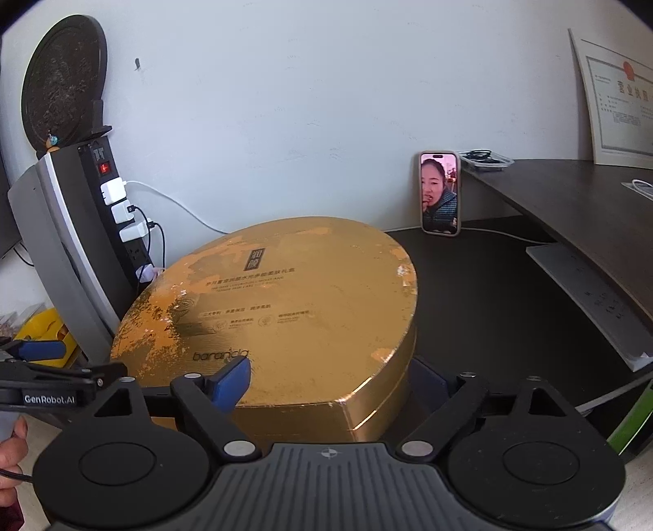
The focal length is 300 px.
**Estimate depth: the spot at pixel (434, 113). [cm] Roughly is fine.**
That's 50 cm.

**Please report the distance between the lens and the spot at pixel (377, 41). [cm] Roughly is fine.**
Maybe 43 cm.

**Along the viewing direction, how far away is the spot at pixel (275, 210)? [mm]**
Its depth is about 625 mm.

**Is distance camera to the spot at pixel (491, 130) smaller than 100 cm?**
Yes

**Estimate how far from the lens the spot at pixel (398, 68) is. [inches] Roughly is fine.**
Around 18 in.

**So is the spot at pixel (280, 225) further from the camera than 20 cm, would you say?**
Yes

